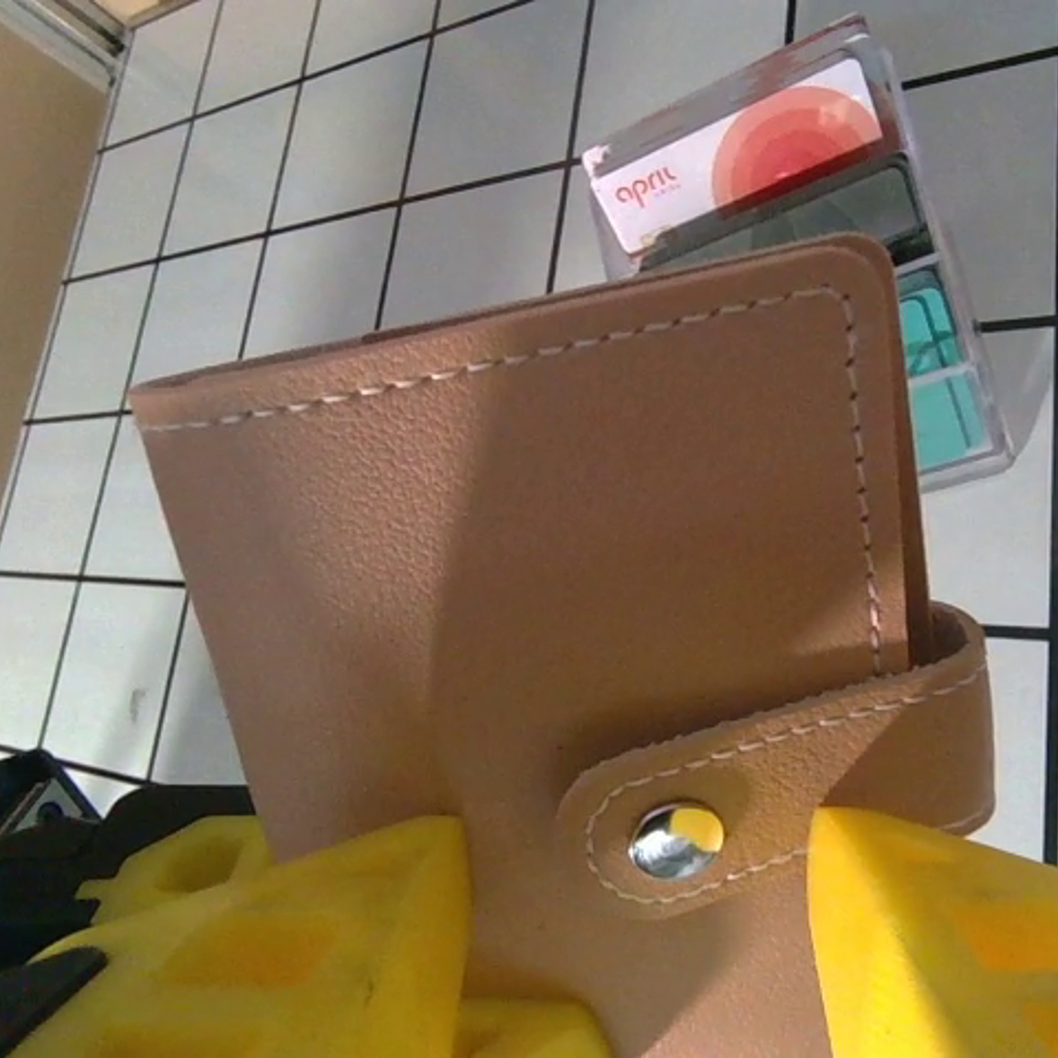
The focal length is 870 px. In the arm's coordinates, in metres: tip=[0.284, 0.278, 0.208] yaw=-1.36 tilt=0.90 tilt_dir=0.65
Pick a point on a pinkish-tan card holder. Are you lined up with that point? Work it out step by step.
Pinkish-tan card holder: pixel (530, 549)
Going straight down, the gripper lands at: (635, 859)
Error right in the image ~ 0.004 m
Error up in the image ~ 0.027 m
Image right, in the arm's axes = (cos(yaw), sin(yaw)) = (cos(-1.36), sin(-1.36)) = (0.209, -0.978)
Image up, in the arm's axes = (-sin(yaw), cos(yaw)) = (0.978, 0.209)
Move = error right * image right + error up * image up = 0.004 * (0.209, -0.978) + 0.027 * (0.978, 0.209) = (0.027, 0.002) m
New position = tip + move = (0.284, 0.278) + (0.027, 0.002) = (0.311, 0.280) m
Length of the move = sqrt(0.027**2 + 0.002**2) = 0.027 m
Lined up (within 0.02 m)? 0.027 >= 0.02, so no
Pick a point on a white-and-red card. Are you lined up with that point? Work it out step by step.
White-and-red card: pixel (737, 155)
Going straight down, the gripper lands at: (635, 859)
Error right in the image ~ -0.023 m, ignoring height (the point only appears right of the landing spot because of the viewpoint)
Error up in the image ~ 0.196 m
Image right, in the arm's axes = (cos(yaw), sin(yaw)) = (cos(-1.36), sin(-1.36)) = (0.209, -0.978)
Image up, in the arm's axes = (-sin(yaw), cos(yaw)) = (0.978, 0.209)
Move = error right * image right + error up * image up = -0.023 * (0.209, -0.978) + 0.196 * (0.978, 0.209) = (0.187, 0.063) m
New position = tip + move = (0.284, 0.278) + (0.187, 0.063) = (0.471, 0.341) m
Length of the move = sqrt(0.187**2 + 0.063**2) = 0.197 m
Lined up (within 0.02 m)? 0.197 >= 0.02, so no
